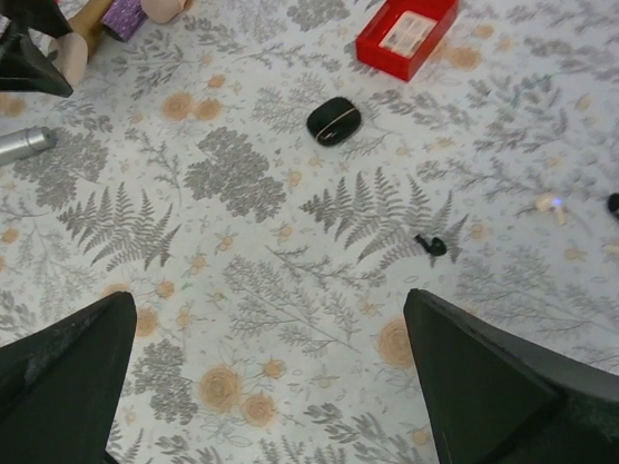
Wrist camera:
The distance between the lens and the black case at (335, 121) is 49 cm.
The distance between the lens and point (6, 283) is 52 cm.
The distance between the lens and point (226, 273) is 48 cm.
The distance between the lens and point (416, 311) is 14 cm.
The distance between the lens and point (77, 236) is 52 cm.
